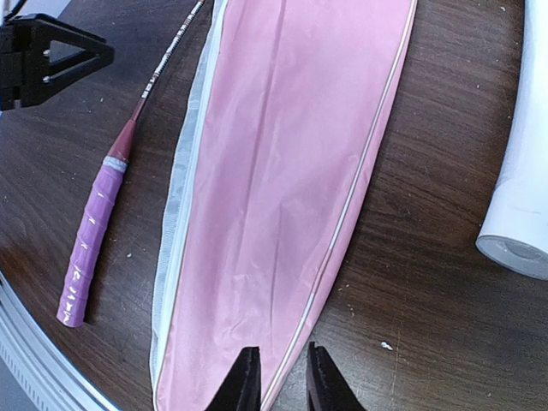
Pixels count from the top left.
From the camera's view, which way would the pink racket handle have to be slid to move it away from the gripper, left or right? Answer: left
If this photo were rotated 180 degrees, which side would the pink racket handle be on, left or right? Answer: right
